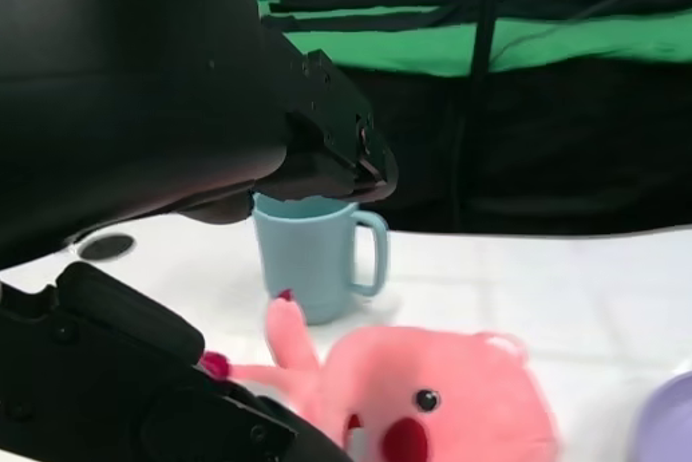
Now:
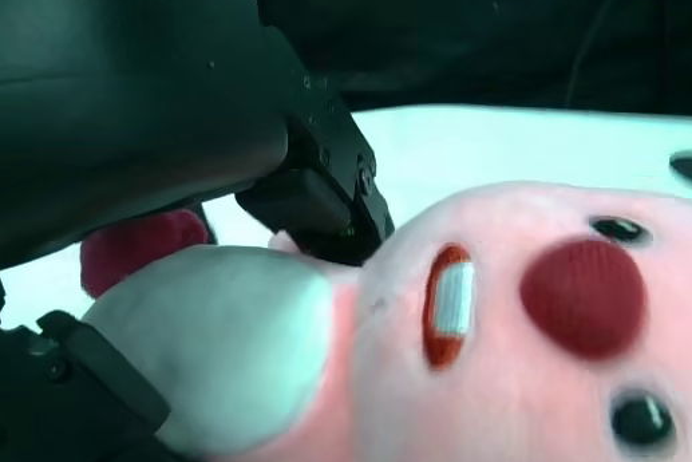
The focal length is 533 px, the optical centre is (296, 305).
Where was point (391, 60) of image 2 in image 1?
[603, 186]
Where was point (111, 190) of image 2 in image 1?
on the gripper
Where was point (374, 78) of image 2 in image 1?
[585, 201]
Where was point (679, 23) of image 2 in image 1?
out of view
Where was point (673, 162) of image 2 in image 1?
out of view
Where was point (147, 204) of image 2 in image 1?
on the gripper
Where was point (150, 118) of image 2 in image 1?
on the gripper
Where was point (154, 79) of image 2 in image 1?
on the gripper
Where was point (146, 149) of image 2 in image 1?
on the gripper
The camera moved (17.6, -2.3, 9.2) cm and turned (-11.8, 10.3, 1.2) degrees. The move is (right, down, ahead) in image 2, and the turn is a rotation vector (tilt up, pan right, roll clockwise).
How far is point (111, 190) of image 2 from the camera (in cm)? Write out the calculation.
In image 1: it moves with the camera, so can't triangulate
Depth ≈ 6.6 cm
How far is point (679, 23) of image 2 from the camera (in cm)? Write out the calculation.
In image 1: out of view, so can't triangulate
Depth ≈ 60.5 cm
